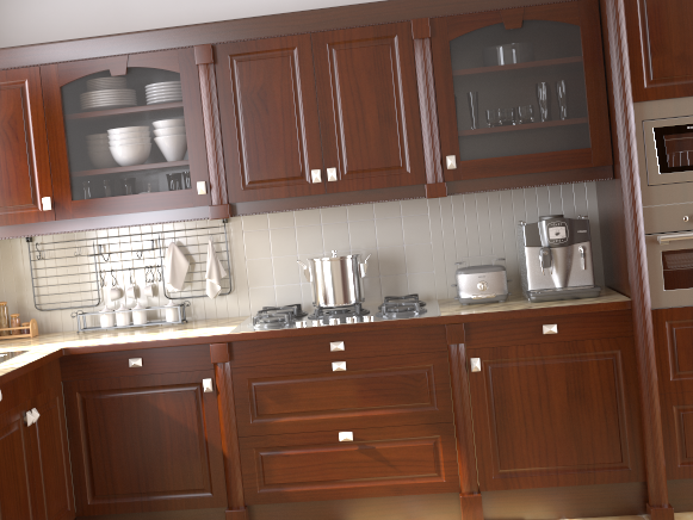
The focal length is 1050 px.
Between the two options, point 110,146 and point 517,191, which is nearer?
point 110,146

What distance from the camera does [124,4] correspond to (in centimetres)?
459

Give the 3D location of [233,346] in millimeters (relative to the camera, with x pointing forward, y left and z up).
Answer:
(4072, 440, -334)

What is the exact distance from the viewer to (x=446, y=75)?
407 cm

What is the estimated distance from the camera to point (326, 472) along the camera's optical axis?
4082 mm

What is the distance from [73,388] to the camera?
13.5 feet

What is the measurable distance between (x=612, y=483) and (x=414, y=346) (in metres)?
0.89

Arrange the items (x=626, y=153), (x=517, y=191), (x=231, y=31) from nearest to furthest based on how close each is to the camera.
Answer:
1. (x=626, y=153)
2. (x=231, y=31)
3. (x=517, y=191)

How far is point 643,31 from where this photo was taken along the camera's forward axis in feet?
12.8

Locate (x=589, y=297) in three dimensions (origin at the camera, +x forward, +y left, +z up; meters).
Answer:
(4.11, -0.93, -0.14)

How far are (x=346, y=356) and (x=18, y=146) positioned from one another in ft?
5.16

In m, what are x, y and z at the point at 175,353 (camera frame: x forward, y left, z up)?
(4.09, 0.67, -0.36)

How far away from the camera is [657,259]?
13.0ft

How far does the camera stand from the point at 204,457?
4.11 m

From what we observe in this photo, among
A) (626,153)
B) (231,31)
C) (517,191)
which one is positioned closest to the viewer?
(626,153)

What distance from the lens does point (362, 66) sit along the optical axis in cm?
409

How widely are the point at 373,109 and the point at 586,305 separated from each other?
1.09 m

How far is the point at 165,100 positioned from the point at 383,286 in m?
1.24

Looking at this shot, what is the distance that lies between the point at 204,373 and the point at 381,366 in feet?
2.25

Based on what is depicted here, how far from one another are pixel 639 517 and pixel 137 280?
2.28 m

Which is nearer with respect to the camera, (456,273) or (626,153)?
(626,153)

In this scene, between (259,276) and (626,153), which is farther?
(259,276)

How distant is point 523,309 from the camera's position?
3.96m
